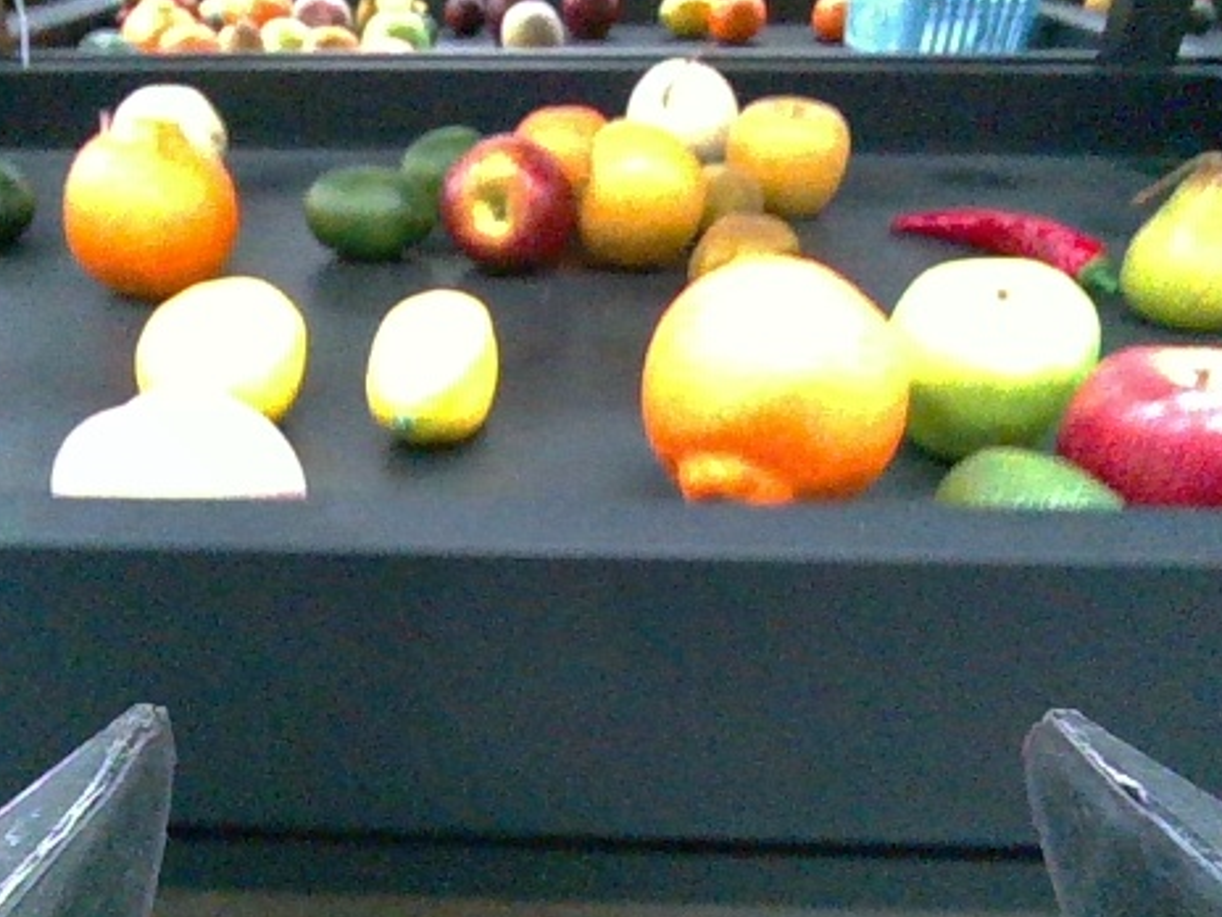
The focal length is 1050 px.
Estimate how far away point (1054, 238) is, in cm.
62.1
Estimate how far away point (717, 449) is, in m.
0.355
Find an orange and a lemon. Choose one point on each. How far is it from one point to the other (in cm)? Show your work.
Orange: at (778, 370), depth ~ 34.0 cm
Lemon: at (227, 335), depth ~ 44.8 cm
Offset in the image plane ~ 20.9 cm
Depth offset = 44.8 - 34.0 = 10.8 cm
Straight-line distance = sqrt(offset in the image plane**2 + depth offset**2) = sqrt(20.9**2 + 10.8**2) = 23.5 cm
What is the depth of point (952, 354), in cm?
39.4
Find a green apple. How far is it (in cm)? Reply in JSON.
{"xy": [999, 335], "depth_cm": 39.1}
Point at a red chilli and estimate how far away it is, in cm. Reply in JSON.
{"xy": [1023, 235], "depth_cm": 63.3}
